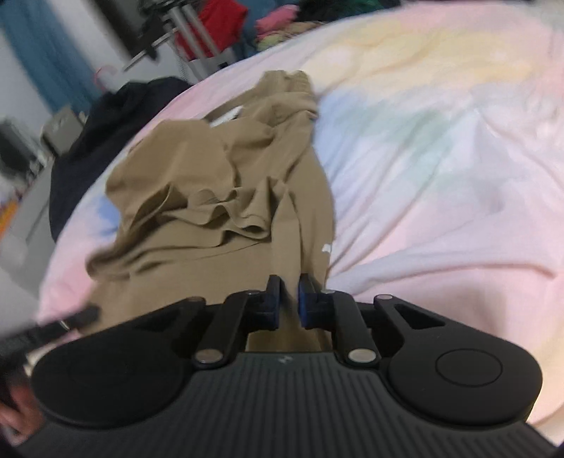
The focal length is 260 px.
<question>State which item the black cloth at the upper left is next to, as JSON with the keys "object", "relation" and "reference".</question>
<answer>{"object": "black cloth", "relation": "next to", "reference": "beige fabric"}</answer>
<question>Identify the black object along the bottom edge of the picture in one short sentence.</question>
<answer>It is a black gripper with two jaws.</answer>
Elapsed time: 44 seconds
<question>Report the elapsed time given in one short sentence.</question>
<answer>The elapsed time is 44 seconds.</answer>
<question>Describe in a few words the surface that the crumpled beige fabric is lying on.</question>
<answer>A soft, pastel multicoloured bedspread</answer>
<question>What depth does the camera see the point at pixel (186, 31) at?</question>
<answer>Somewhere near 822 mm.</answer>
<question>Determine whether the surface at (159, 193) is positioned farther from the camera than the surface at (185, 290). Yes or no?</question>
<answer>Yes</answer>
